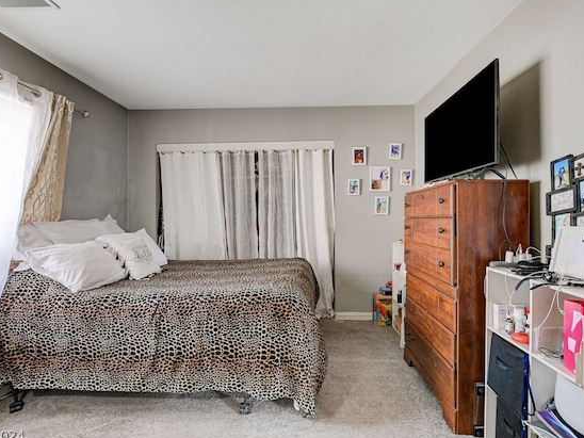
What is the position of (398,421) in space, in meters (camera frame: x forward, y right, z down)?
(1.87, 0.63, 1.19)

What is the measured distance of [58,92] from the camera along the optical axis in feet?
9.10

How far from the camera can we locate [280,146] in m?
3.70

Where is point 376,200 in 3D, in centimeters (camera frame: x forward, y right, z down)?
(368, 99, -21)

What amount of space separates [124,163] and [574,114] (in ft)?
13.2

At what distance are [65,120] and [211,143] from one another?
142cm

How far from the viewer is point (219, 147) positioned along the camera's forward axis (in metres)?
3.76

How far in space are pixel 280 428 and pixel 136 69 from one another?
2920 millimetres

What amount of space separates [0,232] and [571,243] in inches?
122

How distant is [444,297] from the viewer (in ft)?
6.07

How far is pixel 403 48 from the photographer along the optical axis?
2.36 meters

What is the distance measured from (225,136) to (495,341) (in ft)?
10.7

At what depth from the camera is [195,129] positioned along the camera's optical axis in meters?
3.80

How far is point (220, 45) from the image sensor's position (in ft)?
7.66

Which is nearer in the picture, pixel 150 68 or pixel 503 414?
pixel 503 414

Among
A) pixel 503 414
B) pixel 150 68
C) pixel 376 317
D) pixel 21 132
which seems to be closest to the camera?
pixel 503 414

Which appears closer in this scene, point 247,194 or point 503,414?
point 503,414

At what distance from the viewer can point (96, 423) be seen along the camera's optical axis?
1.90 meters

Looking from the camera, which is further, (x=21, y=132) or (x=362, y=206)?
(x=362, y=206)

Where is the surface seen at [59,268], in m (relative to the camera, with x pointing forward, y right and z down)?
(2.06, -1.47, 0.31)

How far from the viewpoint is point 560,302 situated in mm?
1348

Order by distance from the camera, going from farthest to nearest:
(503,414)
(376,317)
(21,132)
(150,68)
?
(376,317), (150,68), (21,132), (503,414)

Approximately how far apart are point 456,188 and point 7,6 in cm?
281
